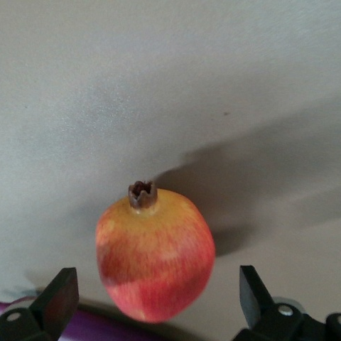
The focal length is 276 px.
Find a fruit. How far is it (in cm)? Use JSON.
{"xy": [153, 251], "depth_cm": 14.1}
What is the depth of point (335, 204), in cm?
17.0
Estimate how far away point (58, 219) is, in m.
0.229
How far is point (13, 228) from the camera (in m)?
0.247
